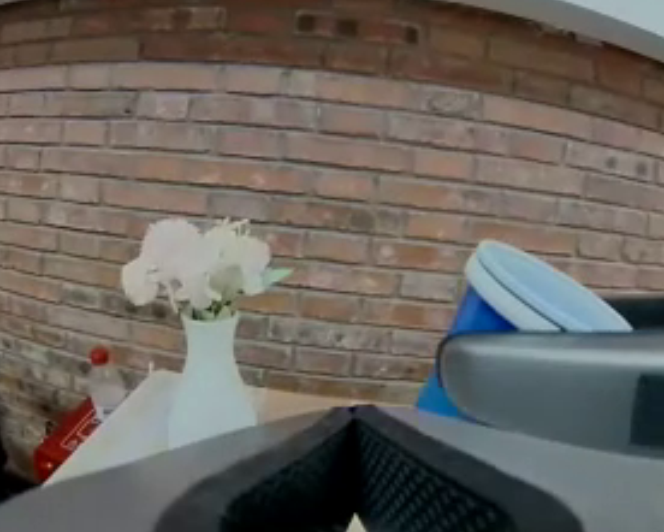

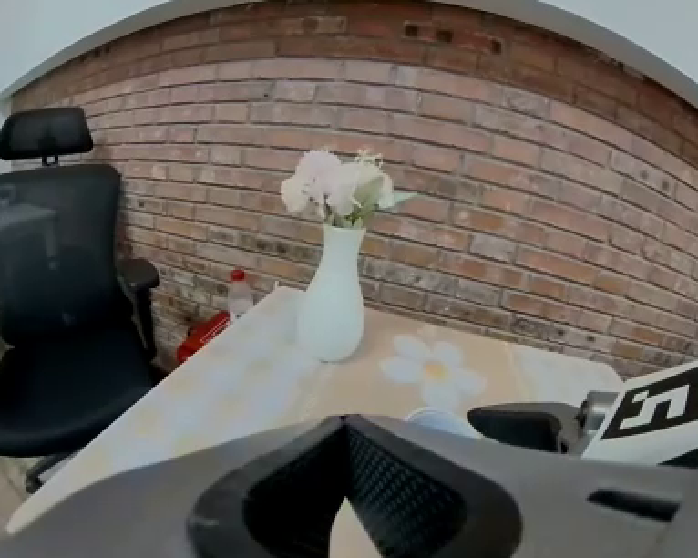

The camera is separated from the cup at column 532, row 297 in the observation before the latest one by 10.7cm.
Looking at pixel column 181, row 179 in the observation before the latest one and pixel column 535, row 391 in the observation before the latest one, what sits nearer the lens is pixel column 535, row 391 in the observation before the latest one.
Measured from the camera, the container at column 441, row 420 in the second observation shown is 23.2cm away.
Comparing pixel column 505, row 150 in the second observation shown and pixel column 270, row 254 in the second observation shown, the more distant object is pixel column 270, row 254 in the second observation shown.
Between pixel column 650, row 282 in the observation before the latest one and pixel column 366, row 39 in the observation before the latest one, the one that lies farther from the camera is pixel column 650, row 282 in the observation before the latest one.
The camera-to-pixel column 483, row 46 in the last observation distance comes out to 47.9cm.
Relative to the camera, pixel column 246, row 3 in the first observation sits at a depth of 57.0cm.
